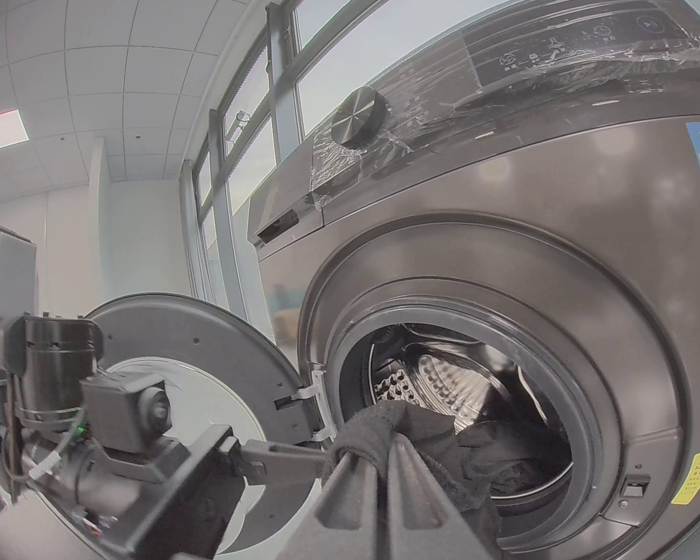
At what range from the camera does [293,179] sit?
29.7 centimetres

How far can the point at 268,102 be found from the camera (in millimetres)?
1582

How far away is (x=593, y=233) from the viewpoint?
10.0 cm

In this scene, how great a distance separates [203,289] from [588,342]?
3.71m

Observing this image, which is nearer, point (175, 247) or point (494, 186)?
point (494, 186)

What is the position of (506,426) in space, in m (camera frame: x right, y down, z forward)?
(0.244, 0.229, 0.303)

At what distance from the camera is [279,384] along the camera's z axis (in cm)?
32.0

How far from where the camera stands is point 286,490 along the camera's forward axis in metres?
0.30

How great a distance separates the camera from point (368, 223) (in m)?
0.22

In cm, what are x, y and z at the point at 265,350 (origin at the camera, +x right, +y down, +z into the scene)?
(-11.6, 9.4, 32.2)

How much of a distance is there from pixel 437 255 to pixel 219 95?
3.10 meters

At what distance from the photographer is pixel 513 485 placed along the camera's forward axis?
0.769 feet

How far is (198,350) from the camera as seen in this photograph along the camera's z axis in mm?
291

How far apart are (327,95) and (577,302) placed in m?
1.50

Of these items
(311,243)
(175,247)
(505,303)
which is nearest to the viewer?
(505,303)

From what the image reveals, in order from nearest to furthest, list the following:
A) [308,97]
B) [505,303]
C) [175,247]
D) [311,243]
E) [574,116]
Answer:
[574,116] < [505,303] < [311,243] < [308,97] < [175,247]

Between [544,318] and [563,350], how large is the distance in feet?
0.09

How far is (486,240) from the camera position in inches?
5.98

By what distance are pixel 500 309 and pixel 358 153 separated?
0.568ft

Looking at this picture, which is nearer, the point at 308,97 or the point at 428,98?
the point at 428,98

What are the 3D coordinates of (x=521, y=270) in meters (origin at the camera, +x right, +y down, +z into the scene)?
(0.110, -0.008, 0.138)

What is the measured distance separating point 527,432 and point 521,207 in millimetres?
363

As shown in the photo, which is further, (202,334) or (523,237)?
(202,334)
